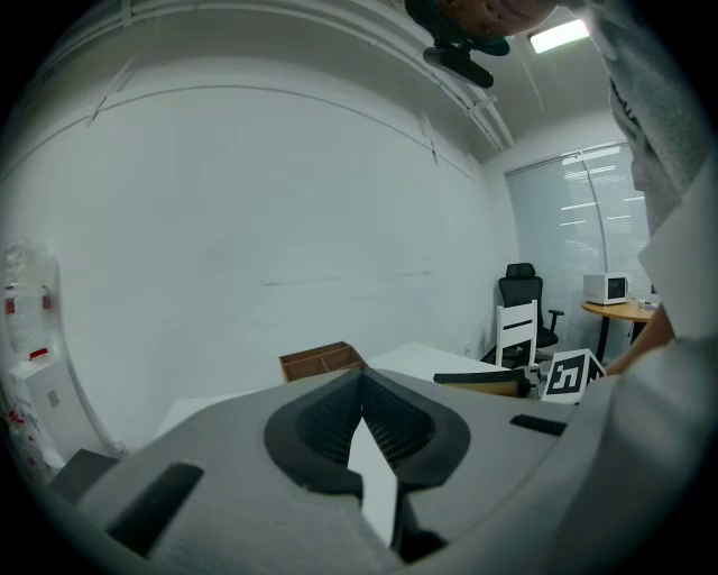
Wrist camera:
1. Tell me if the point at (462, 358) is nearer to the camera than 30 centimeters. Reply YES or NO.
NO
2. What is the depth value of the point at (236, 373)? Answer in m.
0.536
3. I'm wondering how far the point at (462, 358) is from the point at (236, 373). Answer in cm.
85.8
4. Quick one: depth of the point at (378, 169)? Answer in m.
0.902
